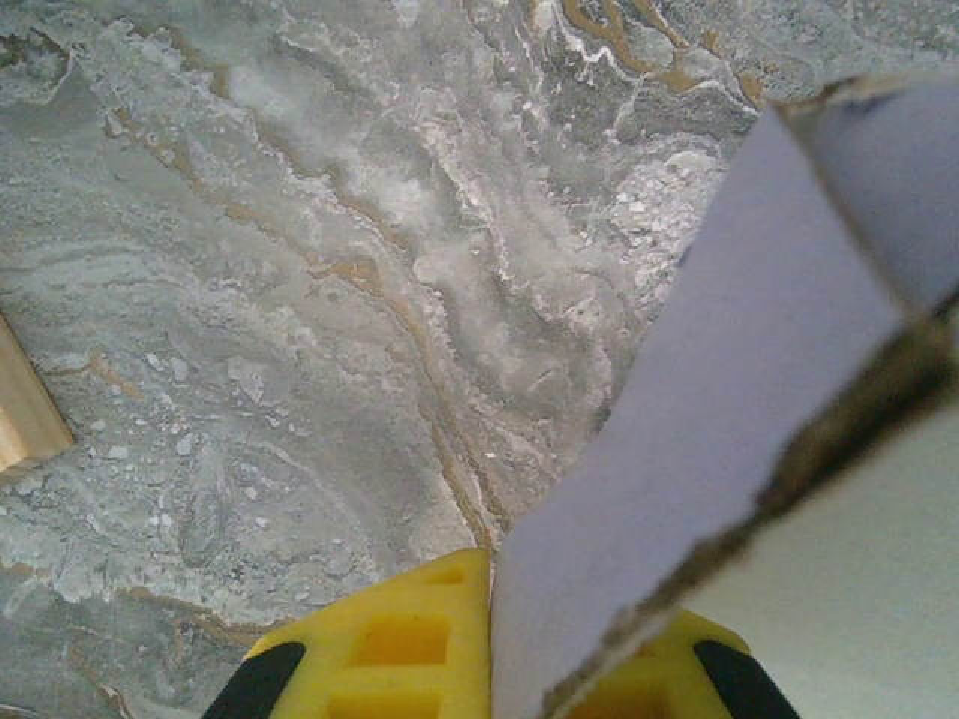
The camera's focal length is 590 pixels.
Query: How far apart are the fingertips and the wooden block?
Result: Approx. 102 mm
